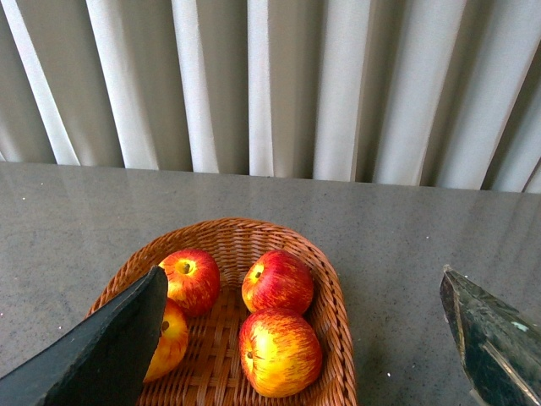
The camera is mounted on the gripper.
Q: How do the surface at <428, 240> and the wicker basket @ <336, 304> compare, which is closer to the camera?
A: The nearer one is the wicker basket @ <336, 304>.
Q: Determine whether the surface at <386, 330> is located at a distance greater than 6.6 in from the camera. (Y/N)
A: Y.
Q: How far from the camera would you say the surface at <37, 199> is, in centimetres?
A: The camera is 62.6 cm from the surface at <37, 199>.
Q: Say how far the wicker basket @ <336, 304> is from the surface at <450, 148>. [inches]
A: Estimated: 19.8 in.
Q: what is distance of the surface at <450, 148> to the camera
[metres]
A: I'd estimate 0.667 m.
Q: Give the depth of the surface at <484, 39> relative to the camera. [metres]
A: Approximately 0.549 m.
